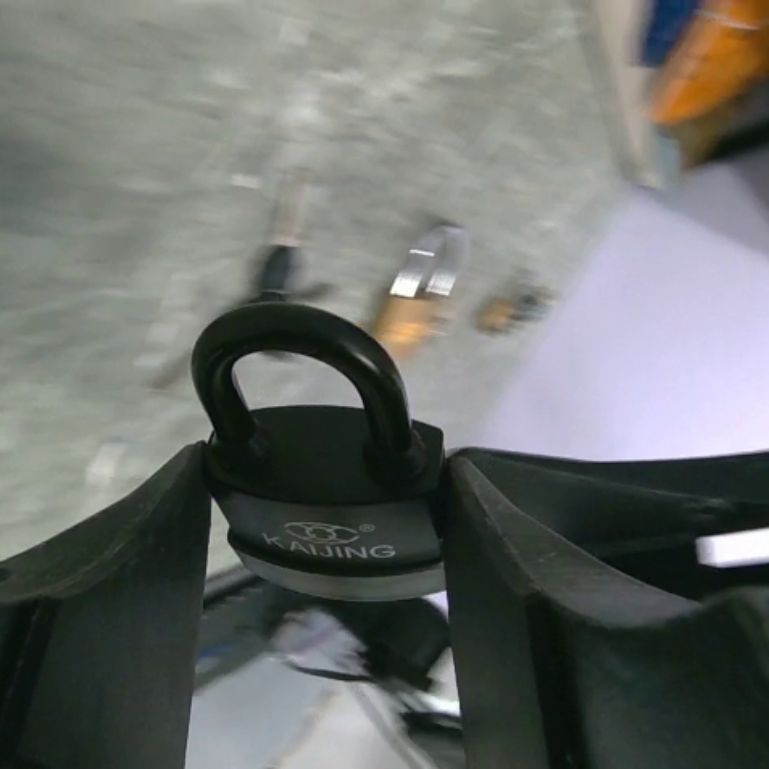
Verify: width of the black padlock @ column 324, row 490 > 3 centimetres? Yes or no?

Yes

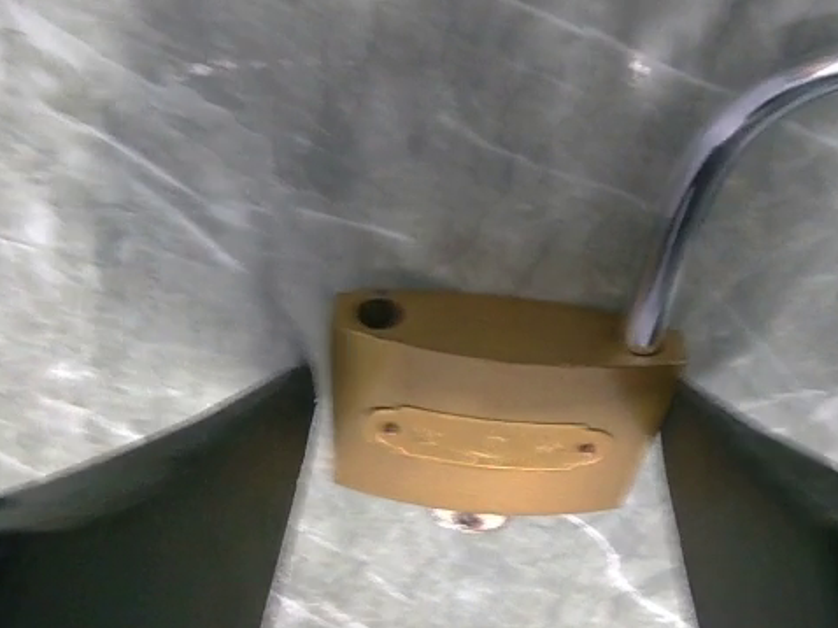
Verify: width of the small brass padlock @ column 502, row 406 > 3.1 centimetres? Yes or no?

Yes

